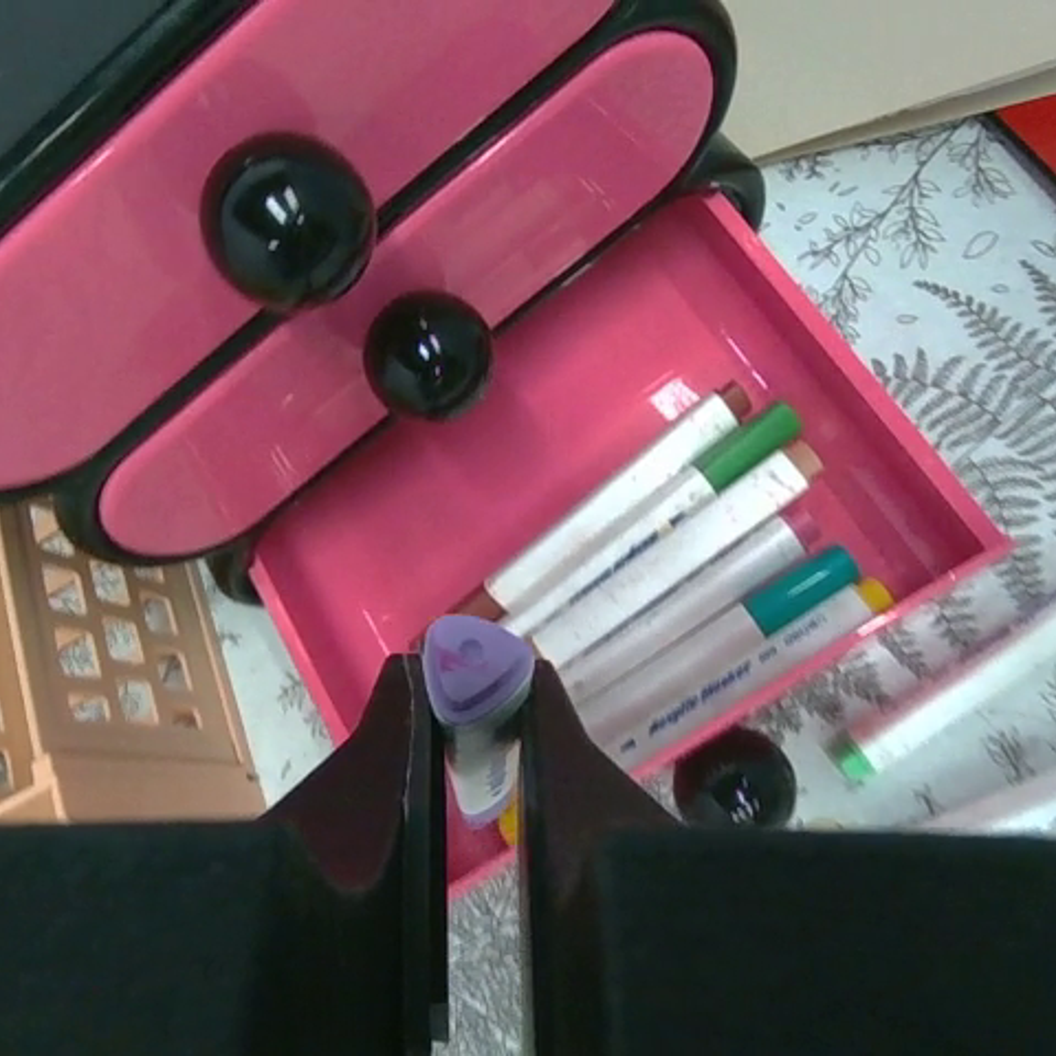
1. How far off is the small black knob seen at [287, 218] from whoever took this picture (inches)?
6.3
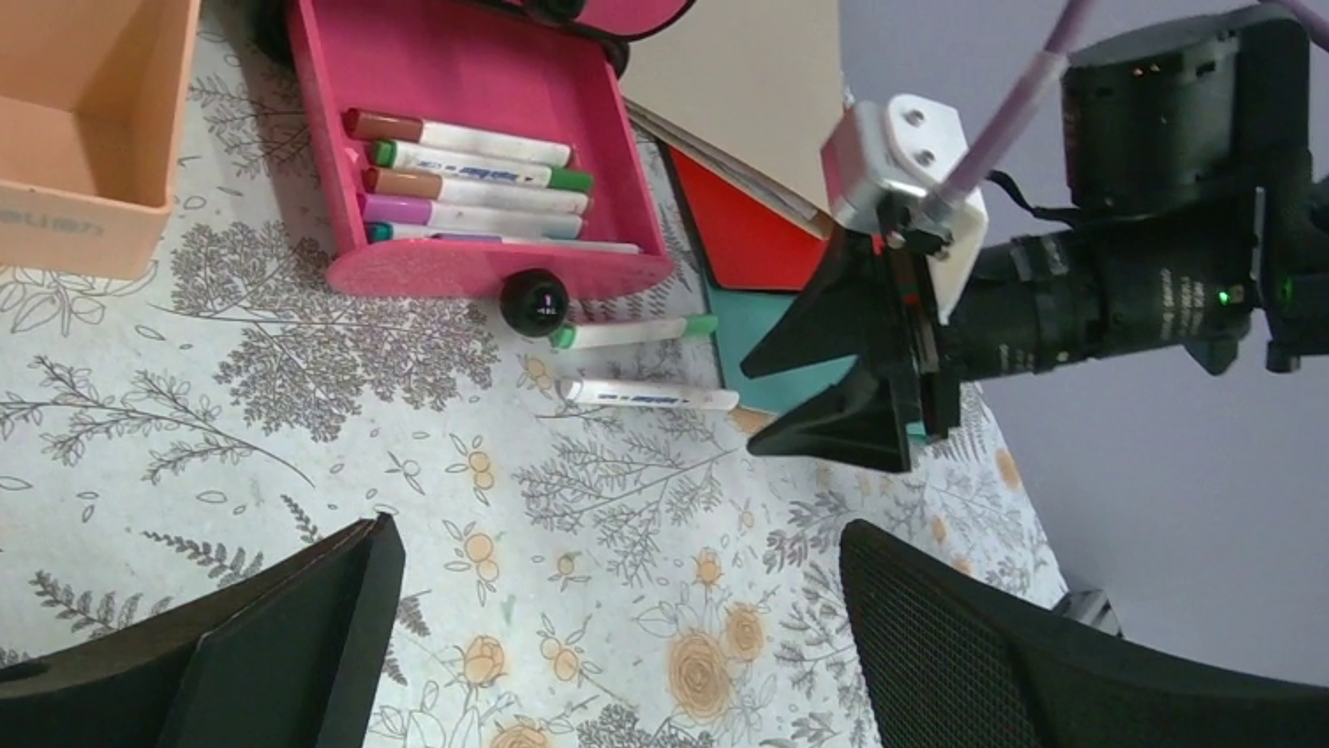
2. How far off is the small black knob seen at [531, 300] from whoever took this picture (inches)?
12.9
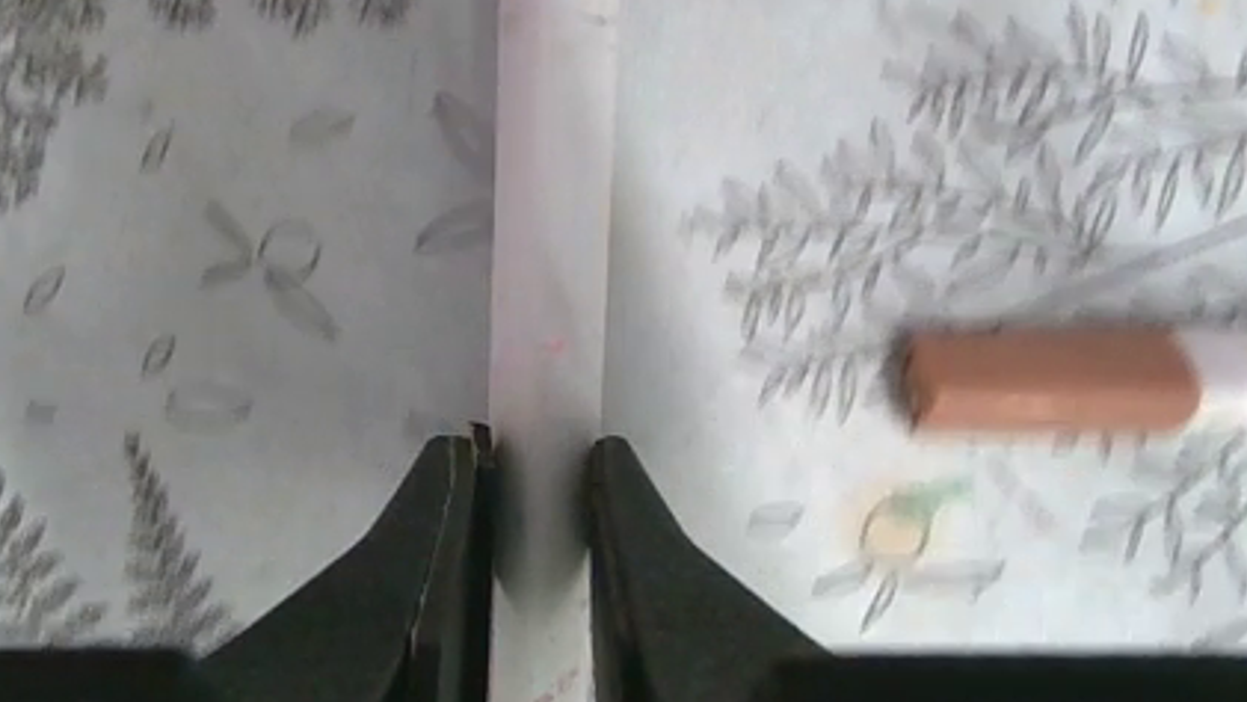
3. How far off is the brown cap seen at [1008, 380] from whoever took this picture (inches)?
5.7
